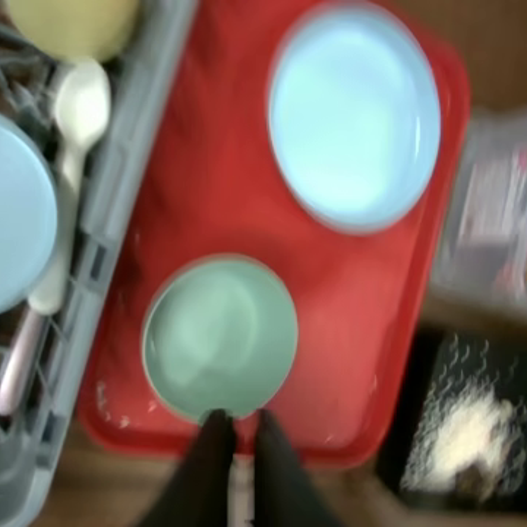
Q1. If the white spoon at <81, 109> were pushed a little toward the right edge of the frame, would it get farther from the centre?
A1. no

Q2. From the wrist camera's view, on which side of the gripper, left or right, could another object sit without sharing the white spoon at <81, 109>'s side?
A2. right

